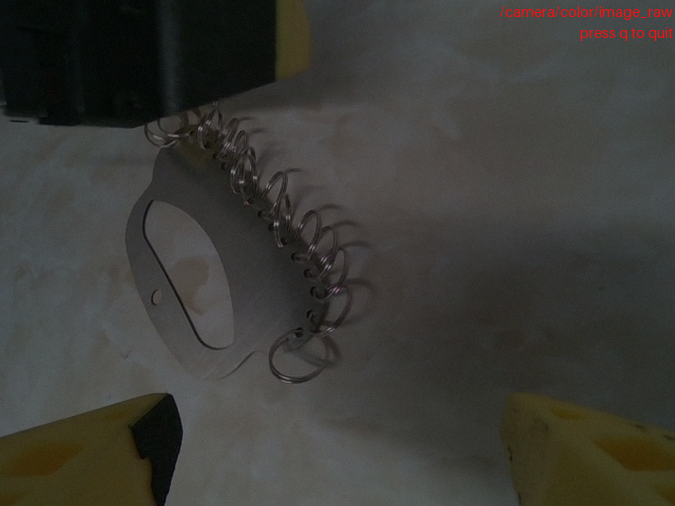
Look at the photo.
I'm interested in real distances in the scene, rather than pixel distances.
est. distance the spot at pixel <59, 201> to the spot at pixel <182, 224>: 12.5 cm
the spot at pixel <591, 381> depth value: 11.9 cm
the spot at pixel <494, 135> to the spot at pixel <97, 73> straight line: 12.9 cm
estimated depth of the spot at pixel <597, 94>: 14.1 cm
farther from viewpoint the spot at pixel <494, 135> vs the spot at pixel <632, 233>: the spot at pixel <494, 135>
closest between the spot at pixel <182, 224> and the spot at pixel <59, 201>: the spot at pixel <182, 224>
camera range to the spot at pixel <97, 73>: 10.5 cm
